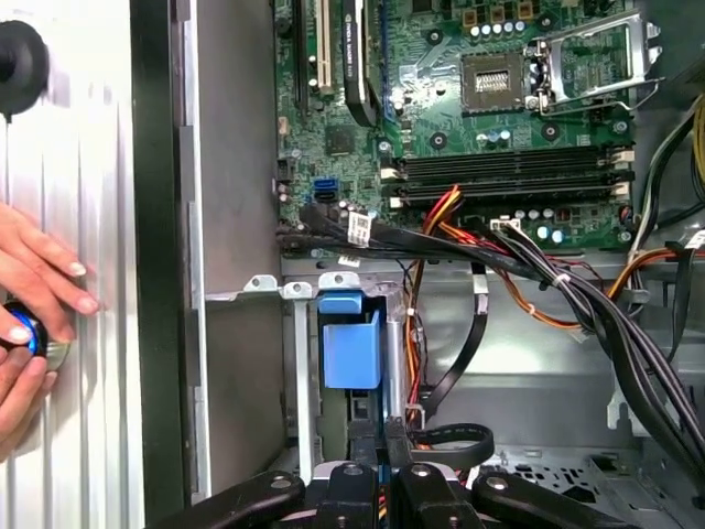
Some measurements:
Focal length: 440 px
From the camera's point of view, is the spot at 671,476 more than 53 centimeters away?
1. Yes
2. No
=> 2
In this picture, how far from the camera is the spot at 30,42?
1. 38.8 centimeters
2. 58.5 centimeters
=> 1
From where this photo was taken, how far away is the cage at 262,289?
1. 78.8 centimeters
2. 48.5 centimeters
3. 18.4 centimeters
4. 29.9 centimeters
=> 3
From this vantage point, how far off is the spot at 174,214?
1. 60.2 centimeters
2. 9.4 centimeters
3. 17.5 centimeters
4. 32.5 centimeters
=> 3
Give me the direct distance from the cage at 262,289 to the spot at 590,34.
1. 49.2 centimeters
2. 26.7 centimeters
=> 2
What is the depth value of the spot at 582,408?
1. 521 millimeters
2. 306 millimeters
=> 2
